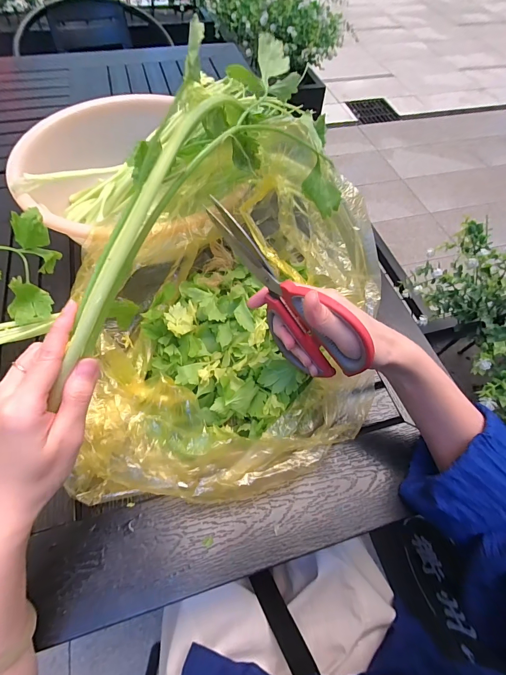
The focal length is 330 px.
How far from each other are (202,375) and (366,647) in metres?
0.430

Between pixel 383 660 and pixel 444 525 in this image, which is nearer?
pixel 444 525

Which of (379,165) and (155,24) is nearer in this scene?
(155,24)

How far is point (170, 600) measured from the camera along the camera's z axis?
0.972 ft

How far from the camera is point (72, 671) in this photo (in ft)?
2.561

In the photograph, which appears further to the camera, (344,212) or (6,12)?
(6,12)

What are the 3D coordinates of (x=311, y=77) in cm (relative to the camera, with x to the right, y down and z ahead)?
(19.4, -86.6, 111.6)

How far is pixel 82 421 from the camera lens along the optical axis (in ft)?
0.768

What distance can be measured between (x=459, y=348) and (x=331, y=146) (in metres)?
1.865

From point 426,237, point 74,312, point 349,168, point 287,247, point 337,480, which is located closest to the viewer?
point 74,312

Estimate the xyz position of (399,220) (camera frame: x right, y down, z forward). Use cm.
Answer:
(72.7, -58.0, 165.5)

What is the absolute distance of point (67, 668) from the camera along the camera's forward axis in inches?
30.95

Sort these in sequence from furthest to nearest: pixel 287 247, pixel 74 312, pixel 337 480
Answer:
pixel 287 247 → pixel 337 480 → pixel 74 312

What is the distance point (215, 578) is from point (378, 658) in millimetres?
307

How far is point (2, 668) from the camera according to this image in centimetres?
23.6

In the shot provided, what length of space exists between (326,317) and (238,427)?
0.172 meters

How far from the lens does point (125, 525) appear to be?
12.69 inches

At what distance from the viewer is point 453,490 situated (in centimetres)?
28.9

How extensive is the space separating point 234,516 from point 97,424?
16.1 centimetres

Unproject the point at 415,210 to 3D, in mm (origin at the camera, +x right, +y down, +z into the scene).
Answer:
(804, -625, 1654)

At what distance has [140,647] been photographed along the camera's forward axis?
0.817 m

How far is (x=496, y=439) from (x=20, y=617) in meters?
0.398

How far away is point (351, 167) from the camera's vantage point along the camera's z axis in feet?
6.078
